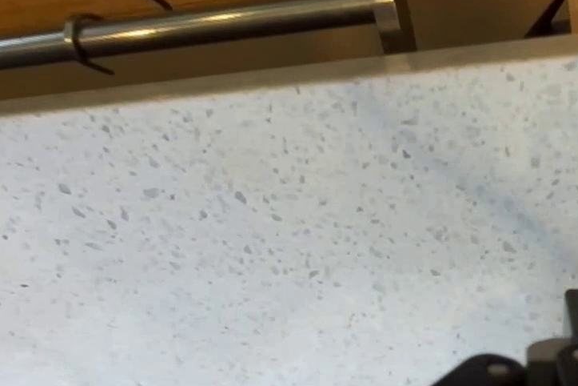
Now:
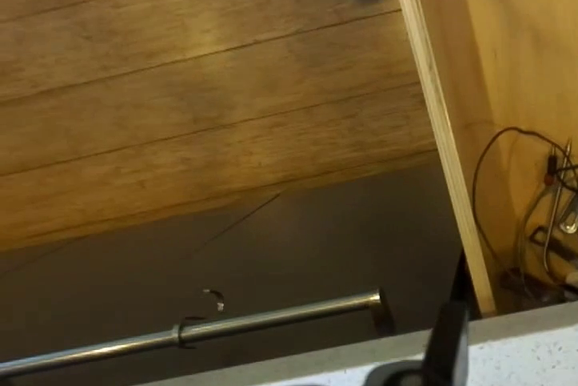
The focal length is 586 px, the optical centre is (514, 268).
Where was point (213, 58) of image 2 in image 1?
out of view
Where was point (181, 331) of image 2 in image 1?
[77, 35]
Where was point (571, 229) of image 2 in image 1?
out of view
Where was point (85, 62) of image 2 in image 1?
out of view
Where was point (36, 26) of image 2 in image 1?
out of view
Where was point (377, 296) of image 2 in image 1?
out of view
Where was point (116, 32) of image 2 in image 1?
out of view
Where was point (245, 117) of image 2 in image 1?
out of view
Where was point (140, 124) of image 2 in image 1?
out of view
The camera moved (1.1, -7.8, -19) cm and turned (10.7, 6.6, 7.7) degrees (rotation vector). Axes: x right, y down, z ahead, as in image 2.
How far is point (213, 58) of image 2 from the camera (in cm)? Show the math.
In image 1: out of view, so can't triangulate
Depth ≈ 120.7 cm
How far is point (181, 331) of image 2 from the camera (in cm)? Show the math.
In image 1: (77, 35)
Lens distortion: small
Corrected for the turn = (77, 35) rotated by (-10.7, -6.6, -7.7) degrees = (-35, 204)
Disparity in x = -35 − 181 = -216 px
Pixels from centre = -35 − 514 = -549 px
Depth = (focal length × move right − pixels from centre × move ahead) / disparity = (586 × 1.1 − (-549) × (-19)) / (-216) = (644.6 − 10431) / (-216) = -9786.4 / (-216) = 45.3 cm
